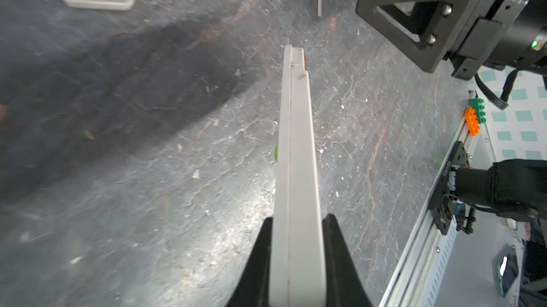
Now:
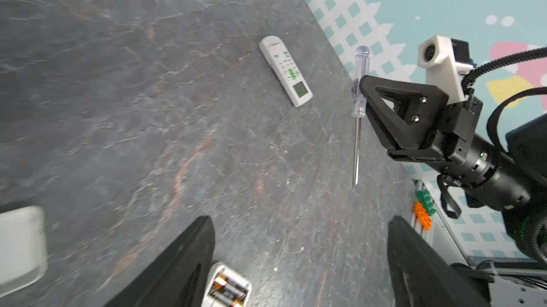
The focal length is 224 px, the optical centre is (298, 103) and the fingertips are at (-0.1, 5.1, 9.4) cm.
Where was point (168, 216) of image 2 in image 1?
[246, 10]
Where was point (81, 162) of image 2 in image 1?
out of view
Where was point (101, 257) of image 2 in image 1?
[186, 19]
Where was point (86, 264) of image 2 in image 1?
[172, 18]
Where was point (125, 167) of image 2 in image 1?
out of view
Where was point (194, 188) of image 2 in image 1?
out of view
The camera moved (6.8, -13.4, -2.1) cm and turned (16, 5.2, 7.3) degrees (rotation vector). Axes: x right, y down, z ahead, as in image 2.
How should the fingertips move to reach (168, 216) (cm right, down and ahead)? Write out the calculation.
Match in image 1: (246, 10)
Lens distortion: small, but non-square pixels can throw off triangulation
Depth ≈ 25.1 cm
Right of the camera ≈ -14.6 cm
Down from the camera ≈ 12.0 cm
Offset = (right, down, depth) − fingertips = (-14.6, 12.0, 25.1) − (-0.1, 5.1, 9.4) = (-14.5, 6.9, 15.7) cm
Is that point where the fingertips would close? no
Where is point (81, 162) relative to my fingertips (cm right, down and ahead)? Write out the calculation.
Match in image 1: out of view, so can't triangulate
Depth ≈ 22.2 cm
Right of the camera ≈ -21.6 cm
Down from the camera ≈ 5.5 cm
Offset = (right, down, depth) − fingertips = (-21.6, 5.5, 22.2) − (-0.1, 5.1, 9.4) = (-21.5, 0.4, 12.8) cm
Is that point where the fingertips would close? no
